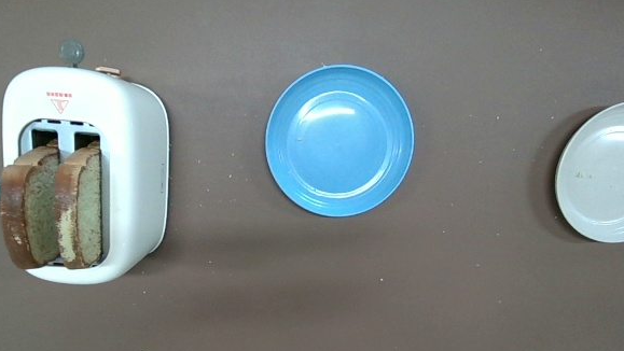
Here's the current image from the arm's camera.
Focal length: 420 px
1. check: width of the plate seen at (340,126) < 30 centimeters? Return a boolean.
true
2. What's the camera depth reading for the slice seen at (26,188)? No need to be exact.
36 centimeters
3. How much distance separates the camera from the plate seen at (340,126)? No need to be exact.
57 centimeters
